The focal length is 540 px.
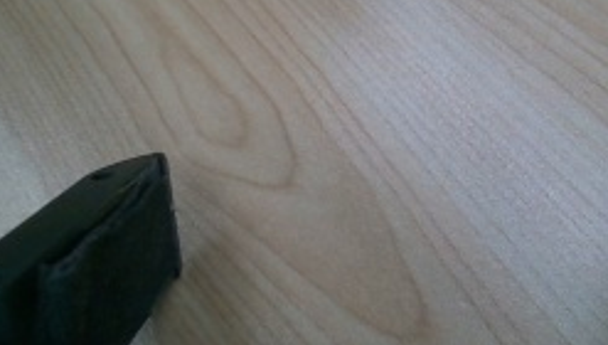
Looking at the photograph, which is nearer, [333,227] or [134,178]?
[134,178]

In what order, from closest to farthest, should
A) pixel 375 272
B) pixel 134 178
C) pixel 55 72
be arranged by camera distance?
1. pixel 134 178
2. pixel 375 272
3. pixel 55 72

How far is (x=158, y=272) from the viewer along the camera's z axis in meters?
0.081

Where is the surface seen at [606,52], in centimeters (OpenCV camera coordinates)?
(6.6, -2.6, 10.6)

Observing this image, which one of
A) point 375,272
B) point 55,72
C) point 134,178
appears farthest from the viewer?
point 55,72

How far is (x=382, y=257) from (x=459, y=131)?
0.030 m

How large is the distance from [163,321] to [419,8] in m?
0.082

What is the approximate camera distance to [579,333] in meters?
0.087

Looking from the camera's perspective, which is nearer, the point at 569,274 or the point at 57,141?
the point at 569,274

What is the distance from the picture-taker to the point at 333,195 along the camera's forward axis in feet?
0.337

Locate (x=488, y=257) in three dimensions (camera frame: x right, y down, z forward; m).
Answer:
(0.033, 0.015, 0.094)

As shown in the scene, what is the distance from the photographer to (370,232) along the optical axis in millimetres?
99

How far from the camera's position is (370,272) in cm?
9.6

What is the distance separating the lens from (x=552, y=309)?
0.089 metres

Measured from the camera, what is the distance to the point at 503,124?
104 millimetres

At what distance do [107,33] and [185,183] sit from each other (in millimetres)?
43

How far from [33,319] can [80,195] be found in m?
0.018

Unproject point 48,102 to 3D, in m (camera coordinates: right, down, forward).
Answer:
(-0.053, -0.015, 0.120)

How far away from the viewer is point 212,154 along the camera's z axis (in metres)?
0.110

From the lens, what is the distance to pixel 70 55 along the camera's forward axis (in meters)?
0.125

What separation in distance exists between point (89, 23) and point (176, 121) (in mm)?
35

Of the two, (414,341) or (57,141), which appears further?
(57,141)

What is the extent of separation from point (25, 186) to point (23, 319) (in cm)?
6.3
